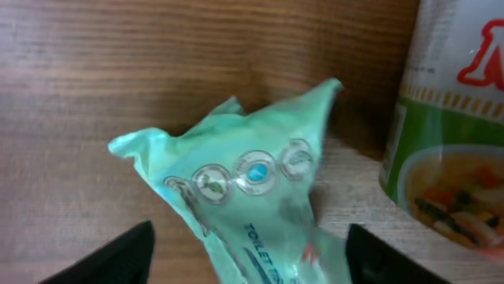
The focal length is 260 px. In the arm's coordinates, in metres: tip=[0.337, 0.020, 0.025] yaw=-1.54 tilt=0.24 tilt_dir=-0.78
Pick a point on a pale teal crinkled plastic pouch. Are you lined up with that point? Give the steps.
Pale teal crinkled plastic pouch: pixel (252, 189)
Spot straight below the gripper: (247, 227)
Offset right in the picture ≈ 0.001 m
Offset up in the picture ≈ 0.016 m
Picture right, in the arm's axes = (cos(yaw), sin(yaw)) = (cos(-1.54), sin(-1.54)) = (0.031, -1.000)
Picture up, in the arm's axes = (-sin(yaw), cos(yaw)) = (1.000, 0.031)
Move = offset right × picture right + offset up × picture up = 0.001 × (0.031, -1.000) + 0.016 × (1.000, 0.031) = (0.016, -0.001) m
New position = tip + move = (0.337, 0.020) + (0.016, -0.001) = (0.353, 0.019) m
Length of the move = √(0.016² + (-0.001)²) = 0.016 m
Lined up (within 0.02 m)? 0.016 < 0.02, so yes
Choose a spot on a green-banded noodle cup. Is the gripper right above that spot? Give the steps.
Green-banded noodle cup: pixel (452, 135)
Spot straight below the gripper: (247, 227)
Offset right in the picture ≈ 0.061 m
Offset up in the picture ≈ 0.039 m
Picture right, in the arm's axes = (cos(yaw), sin(yaw)) = (cos(-1.54), sin(-1.54)) = (0.031, -1.000)
Picture up, in the arm's axes = (-sin(yaw), cos(yaw)) = (1.000, 0.031)
Move = offset right × picture right + offset up × picture up = 0.061 × (0.031, -1.000) + 0.039 × (1.000, 0.031) = (0.041, -0.060) m
New position = tip + move = (0.337, 0.020) + (0.041, -0.060) = (0.378, -0.040) m
Length of the move = √(0.041² + (-0.060)²) = 0.073 m
Lined up (within 0.02 m)? 0.073 ≥ 0.02, so no
